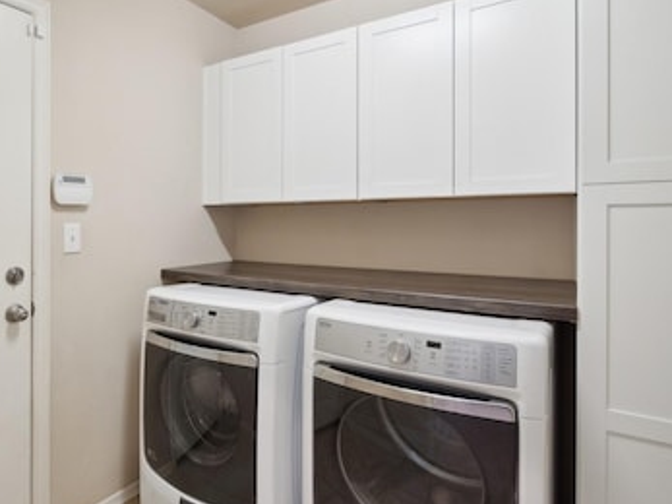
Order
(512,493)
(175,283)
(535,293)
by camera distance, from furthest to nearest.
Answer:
(175,283), (535,293), (512,493)

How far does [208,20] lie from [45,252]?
159cm

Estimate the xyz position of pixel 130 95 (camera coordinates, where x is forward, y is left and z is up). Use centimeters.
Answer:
(182, 95, 72)

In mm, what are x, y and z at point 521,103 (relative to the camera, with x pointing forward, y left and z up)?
(1680, -614, 529)

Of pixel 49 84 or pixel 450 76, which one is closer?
pixel 49 84

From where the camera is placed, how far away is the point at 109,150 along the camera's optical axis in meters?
1.74

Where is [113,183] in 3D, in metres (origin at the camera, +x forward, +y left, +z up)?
(1.77, 0.99, 0.31)

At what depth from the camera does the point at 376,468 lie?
1403 millimetres

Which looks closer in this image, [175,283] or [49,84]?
[49,84]

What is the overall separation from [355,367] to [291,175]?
1045 millimetres

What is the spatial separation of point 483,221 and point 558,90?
643 millimetres

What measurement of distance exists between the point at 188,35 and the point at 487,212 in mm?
1715

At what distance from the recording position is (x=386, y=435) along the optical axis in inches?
54.1

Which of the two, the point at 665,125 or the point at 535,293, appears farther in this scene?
the point at 535,293

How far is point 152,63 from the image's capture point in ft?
6.35

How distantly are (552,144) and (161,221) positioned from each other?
64.6 inches

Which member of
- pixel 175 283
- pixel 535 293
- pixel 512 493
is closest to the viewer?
pixel 512 493

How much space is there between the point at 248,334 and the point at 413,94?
45.6 inches

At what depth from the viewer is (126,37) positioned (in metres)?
1.79

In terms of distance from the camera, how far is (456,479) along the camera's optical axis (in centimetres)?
132

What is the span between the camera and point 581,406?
4.83ft

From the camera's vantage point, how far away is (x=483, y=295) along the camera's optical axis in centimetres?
157

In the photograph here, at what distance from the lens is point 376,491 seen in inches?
55.4
